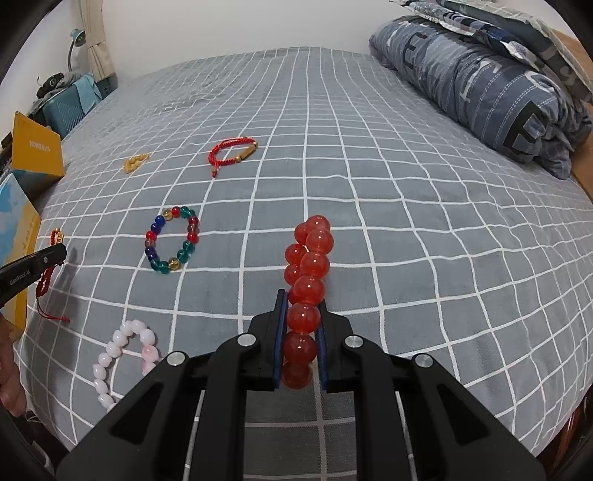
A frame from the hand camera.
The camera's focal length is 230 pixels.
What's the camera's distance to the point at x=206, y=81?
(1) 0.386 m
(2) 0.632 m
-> 2
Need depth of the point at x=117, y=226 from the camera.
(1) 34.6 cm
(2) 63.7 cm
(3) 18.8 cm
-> 3
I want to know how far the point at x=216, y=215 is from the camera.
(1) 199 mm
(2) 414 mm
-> 1
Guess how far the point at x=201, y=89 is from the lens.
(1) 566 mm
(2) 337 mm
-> 1
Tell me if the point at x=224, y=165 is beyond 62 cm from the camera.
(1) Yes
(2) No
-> 2
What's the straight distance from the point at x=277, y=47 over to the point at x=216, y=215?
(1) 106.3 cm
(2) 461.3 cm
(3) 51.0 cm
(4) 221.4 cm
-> 1
